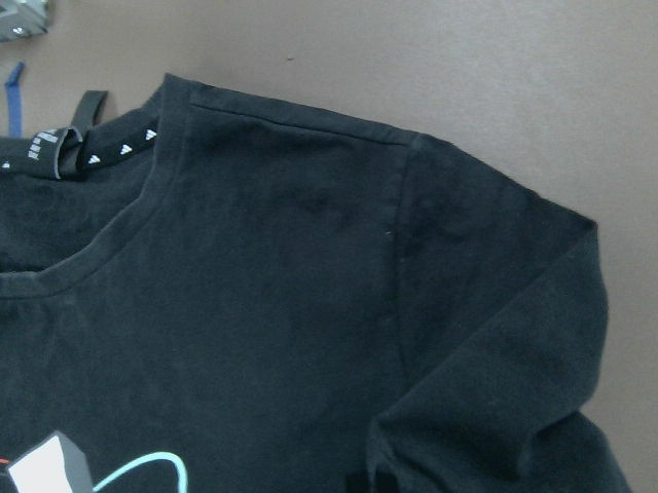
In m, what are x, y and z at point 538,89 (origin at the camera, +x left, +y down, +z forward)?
(-0.103, -0.077, 0.235)

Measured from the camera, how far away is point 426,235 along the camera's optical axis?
22.6cm

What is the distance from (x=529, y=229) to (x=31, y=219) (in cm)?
27.9

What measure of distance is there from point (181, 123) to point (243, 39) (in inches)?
2.42

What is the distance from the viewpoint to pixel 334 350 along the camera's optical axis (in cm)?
22.3

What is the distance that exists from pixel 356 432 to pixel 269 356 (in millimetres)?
54

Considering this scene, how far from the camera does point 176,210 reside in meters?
0.262

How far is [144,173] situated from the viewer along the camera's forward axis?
273 mm

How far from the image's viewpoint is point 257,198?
0.254m

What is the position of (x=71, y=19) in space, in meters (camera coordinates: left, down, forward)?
(0.165, -0.144, 0.301)

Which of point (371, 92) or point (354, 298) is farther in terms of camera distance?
point (371, 92)

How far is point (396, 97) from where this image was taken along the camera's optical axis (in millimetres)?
250

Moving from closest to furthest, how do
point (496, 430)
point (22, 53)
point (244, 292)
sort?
point (496, 430) < point (244, 292) < point (22, 53)

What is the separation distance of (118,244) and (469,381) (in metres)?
0.194

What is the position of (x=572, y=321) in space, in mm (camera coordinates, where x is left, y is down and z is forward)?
(-99, 32, 194)

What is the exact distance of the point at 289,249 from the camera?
245 mm

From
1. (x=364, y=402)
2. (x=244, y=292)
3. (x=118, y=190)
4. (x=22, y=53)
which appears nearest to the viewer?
(x=364, y=402)

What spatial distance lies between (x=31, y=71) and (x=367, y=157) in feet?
0.746

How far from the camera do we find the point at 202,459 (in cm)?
23.6

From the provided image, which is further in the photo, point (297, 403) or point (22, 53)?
point (22, 53)

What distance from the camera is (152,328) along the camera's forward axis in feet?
0.830

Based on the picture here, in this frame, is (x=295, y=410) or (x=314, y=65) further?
(x=314, y=65)

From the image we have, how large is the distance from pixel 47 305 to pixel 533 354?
25.3 centimetres
